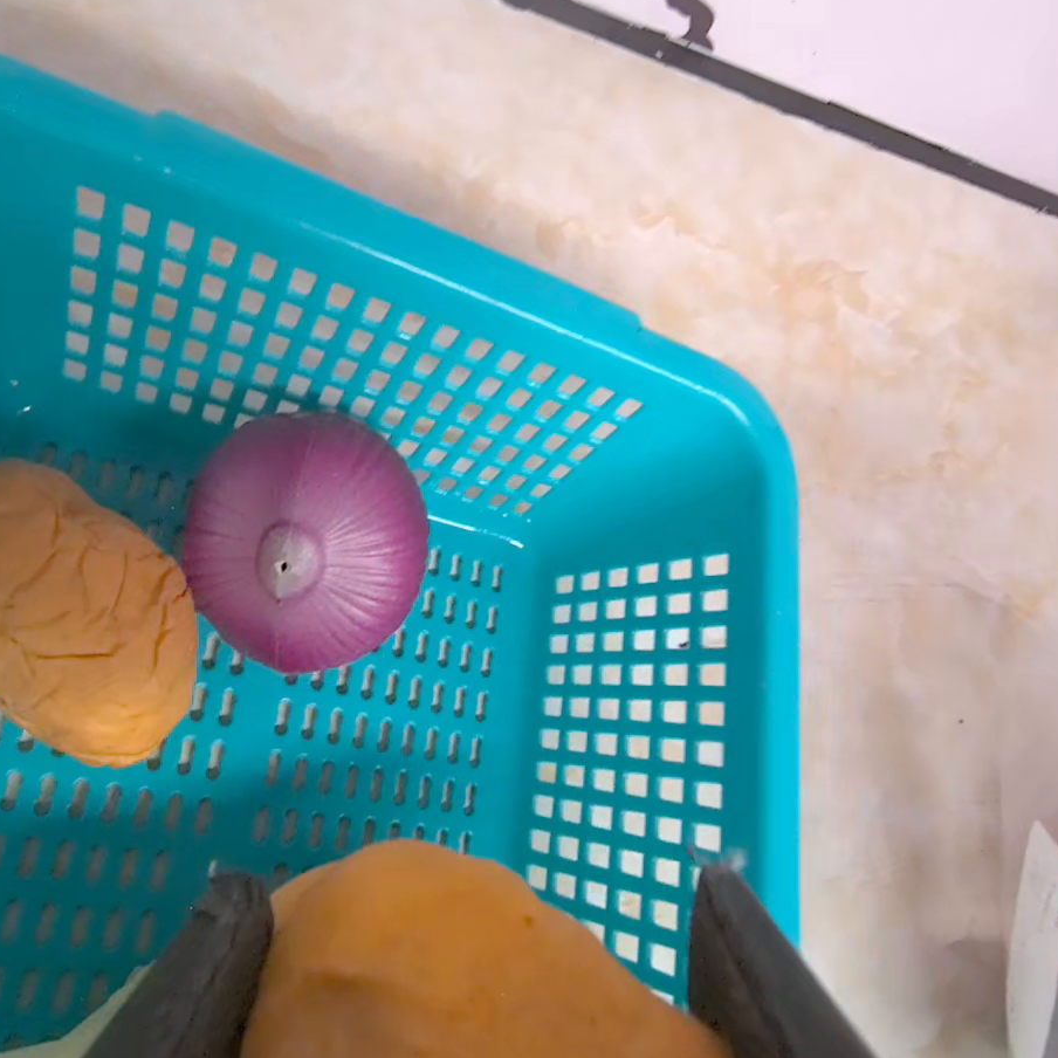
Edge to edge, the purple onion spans 68 mm.
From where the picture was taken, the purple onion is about 216 mm away.
